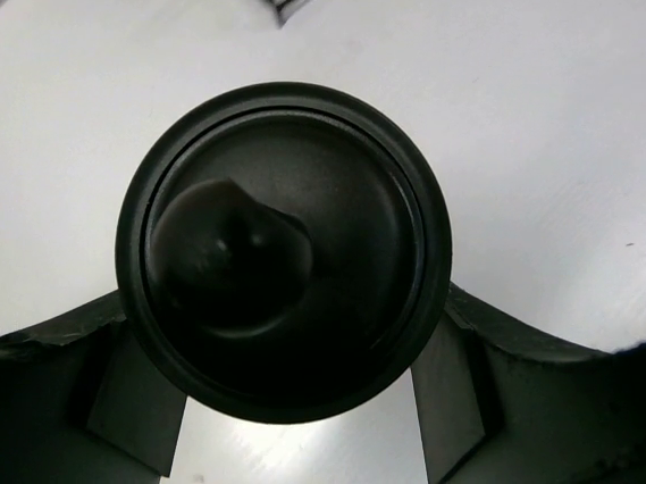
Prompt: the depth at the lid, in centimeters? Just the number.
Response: 6.8

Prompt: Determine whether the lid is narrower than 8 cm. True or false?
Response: True.

